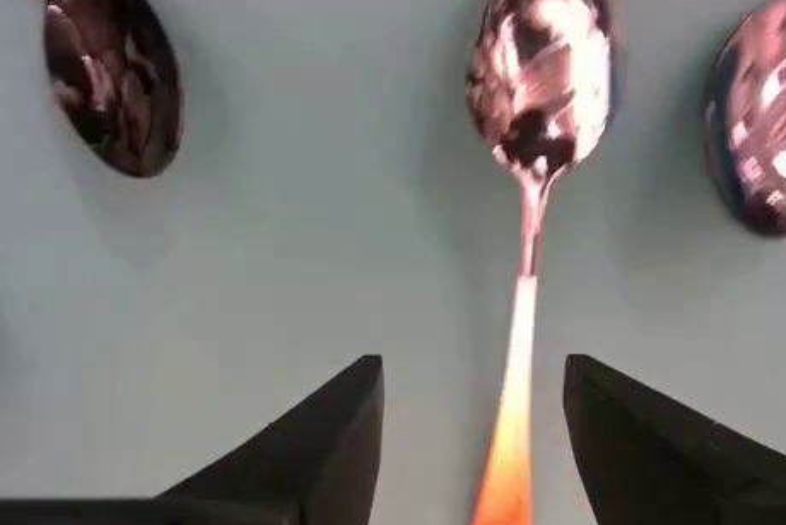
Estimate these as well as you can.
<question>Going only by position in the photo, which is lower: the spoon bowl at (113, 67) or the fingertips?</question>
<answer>The fingertips</answer>
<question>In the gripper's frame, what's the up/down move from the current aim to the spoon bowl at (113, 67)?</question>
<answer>Up 5.8cm</answer>
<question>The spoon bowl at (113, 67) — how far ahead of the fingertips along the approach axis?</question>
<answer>3.7cm</answer>
